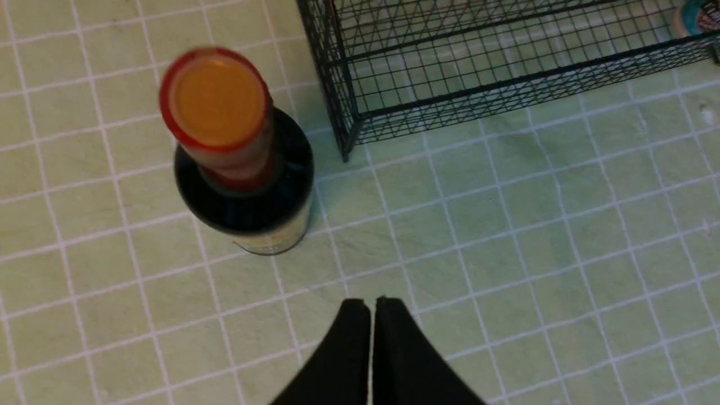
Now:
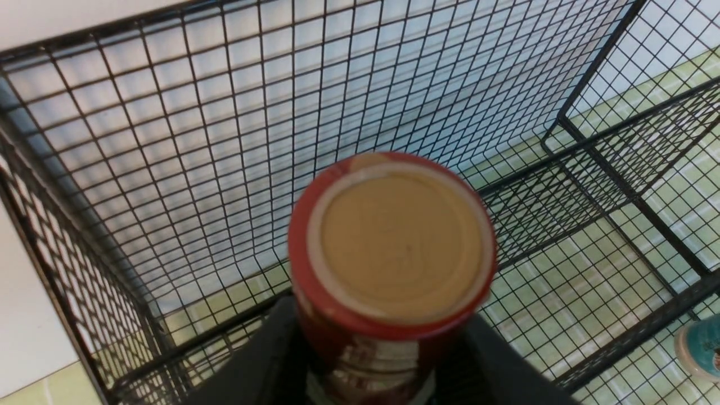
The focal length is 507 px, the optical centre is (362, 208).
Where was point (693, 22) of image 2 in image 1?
out of view
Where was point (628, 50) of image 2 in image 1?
out of view
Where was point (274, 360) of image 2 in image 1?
on the gripper
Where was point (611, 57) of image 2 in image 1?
out of view
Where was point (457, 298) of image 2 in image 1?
on the gripper
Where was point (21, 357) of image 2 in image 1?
out of view
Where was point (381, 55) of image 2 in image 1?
out of view
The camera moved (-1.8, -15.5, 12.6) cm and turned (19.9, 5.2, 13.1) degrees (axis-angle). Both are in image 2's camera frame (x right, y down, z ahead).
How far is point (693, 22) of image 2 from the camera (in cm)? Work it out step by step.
Same point in image 1: out of view, so can't triangulate
Depth ≈ 44.9 cm
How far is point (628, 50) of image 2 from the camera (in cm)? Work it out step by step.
Same point in image 1: out of view, so can't triangulate
Depth ≈ 40.3 cm
